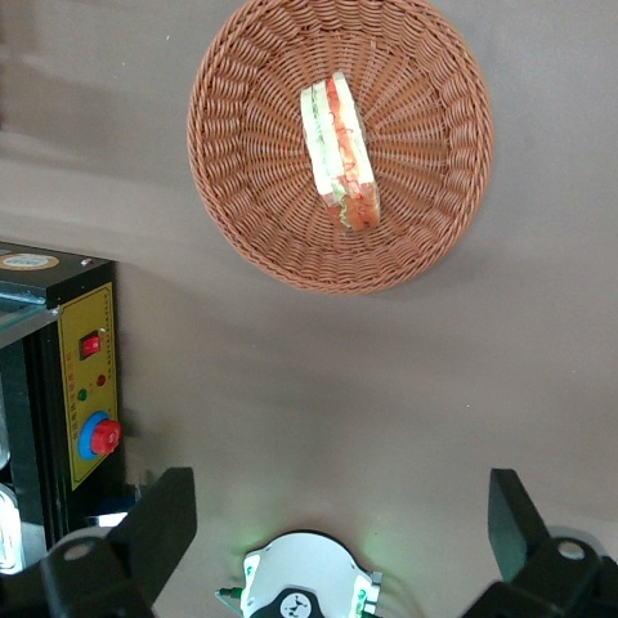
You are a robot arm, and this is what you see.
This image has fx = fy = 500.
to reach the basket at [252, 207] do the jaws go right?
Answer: No.
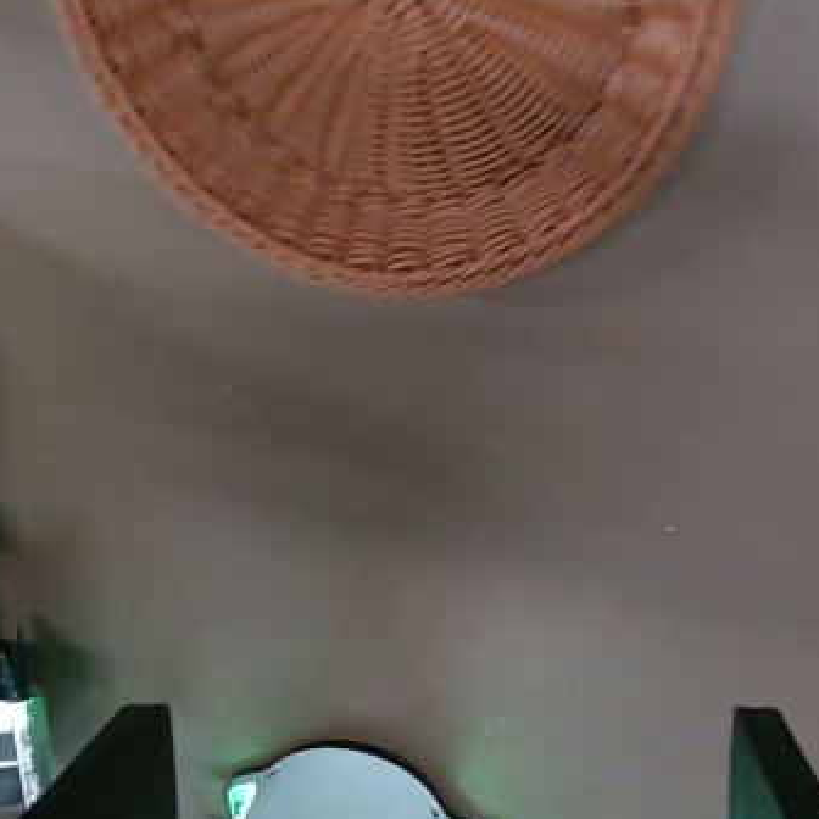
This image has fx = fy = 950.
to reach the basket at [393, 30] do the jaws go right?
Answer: No.
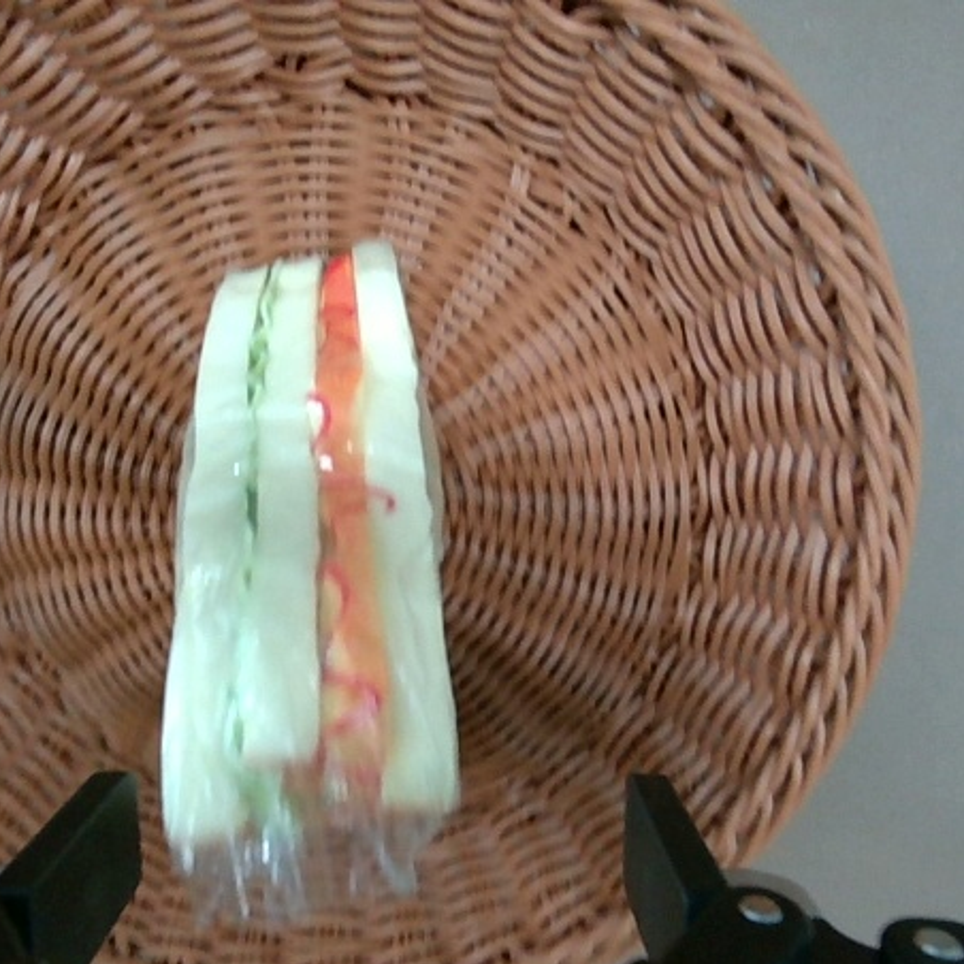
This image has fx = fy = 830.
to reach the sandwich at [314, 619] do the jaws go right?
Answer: No.
